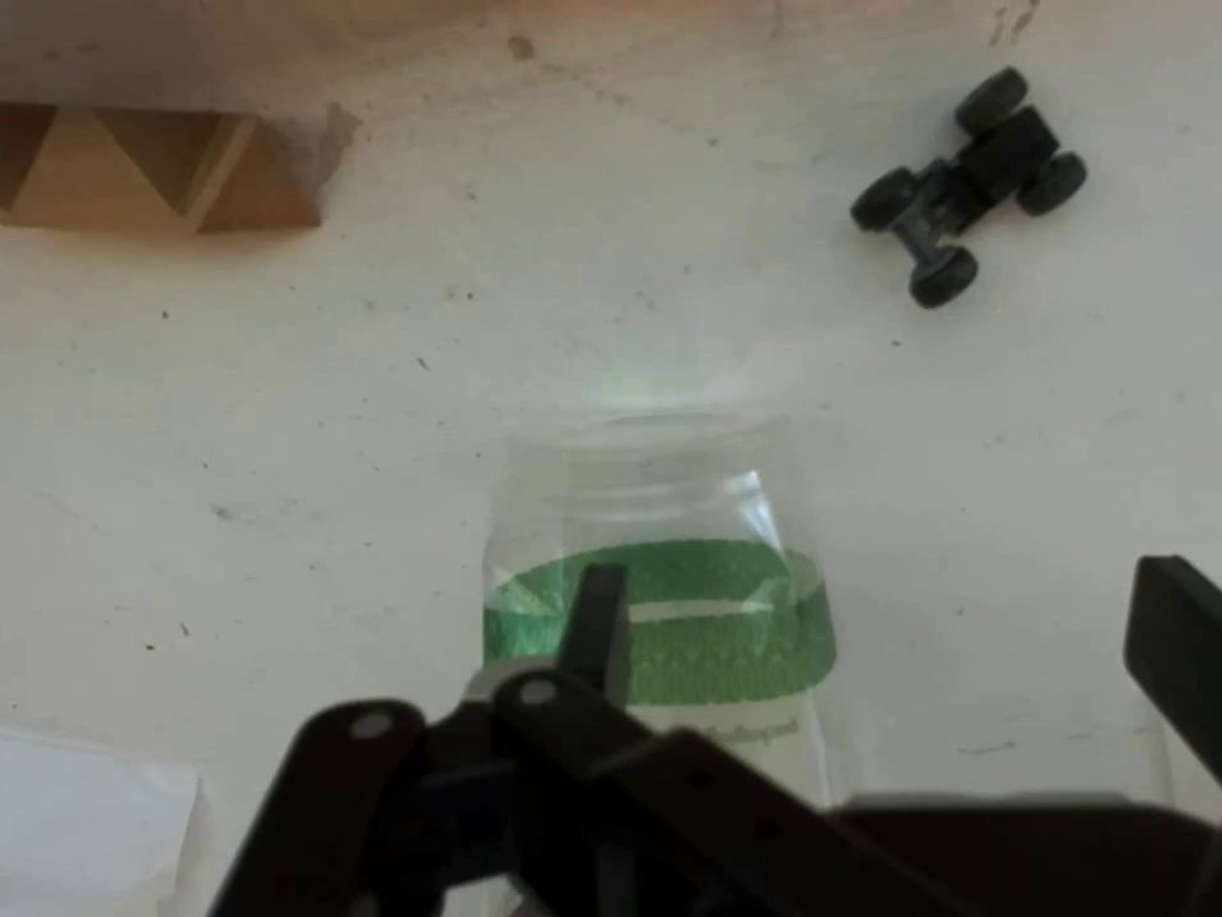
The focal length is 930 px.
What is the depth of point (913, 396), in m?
0.196
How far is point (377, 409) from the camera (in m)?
0.201
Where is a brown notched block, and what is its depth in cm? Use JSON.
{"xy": [68, 167], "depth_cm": 16.6}
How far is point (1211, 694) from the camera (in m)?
0.134
